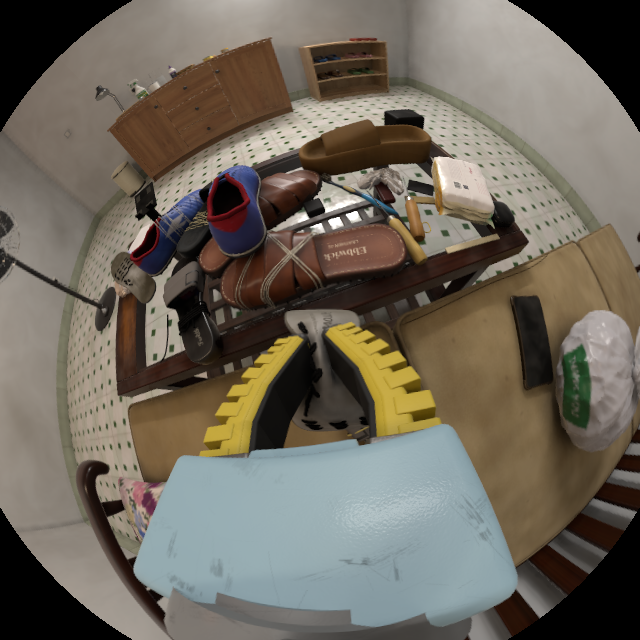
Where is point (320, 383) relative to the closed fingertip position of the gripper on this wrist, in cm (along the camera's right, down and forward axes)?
(0.0, 1.7, -1.3)

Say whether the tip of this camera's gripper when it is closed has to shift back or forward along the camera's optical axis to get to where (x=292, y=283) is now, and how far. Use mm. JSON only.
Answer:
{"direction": "forward", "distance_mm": 137}

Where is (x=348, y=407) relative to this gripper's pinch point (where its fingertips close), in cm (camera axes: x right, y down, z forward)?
(1.8, 3.4, -0.8)

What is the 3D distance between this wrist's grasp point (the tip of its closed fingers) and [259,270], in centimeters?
17.2

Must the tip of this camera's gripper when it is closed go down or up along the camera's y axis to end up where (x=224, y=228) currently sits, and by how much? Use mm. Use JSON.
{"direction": "up", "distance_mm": 122}

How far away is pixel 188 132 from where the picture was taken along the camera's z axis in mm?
1194

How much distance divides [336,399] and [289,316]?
2.83 inches

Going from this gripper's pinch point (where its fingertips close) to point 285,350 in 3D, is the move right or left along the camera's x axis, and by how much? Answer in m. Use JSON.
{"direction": "left", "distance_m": 0.019}

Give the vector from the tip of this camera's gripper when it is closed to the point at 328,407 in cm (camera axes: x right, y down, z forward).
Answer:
(0.5, 3.3, -1.0)

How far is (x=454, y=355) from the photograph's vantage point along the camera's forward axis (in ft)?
0.933

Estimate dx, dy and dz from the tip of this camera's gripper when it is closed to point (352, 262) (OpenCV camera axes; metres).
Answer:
(0.043, -0.097, 0.151)

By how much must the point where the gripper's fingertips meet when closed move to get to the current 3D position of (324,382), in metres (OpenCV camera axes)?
(0.003, 0.016, -0.014)

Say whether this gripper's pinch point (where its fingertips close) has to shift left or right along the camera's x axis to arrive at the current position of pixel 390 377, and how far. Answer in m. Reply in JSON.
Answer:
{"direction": "right", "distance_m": 0.026}

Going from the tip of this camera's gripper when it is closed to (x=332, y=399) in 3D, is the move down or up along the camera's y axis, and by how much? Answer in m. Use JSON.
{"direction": "down", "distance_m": 0.027}

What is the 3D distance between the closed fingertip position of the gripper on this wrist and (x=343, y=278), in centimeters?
17.3

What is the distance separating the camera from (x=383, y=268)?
0.908 ft

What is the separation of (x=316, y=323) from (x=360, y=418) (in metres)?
0.072

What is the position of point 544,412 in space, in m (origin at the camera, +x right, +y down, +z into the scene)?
(0.381, 0.157, 0.217)

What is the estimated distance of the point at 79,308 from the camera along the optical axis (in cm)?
118.6
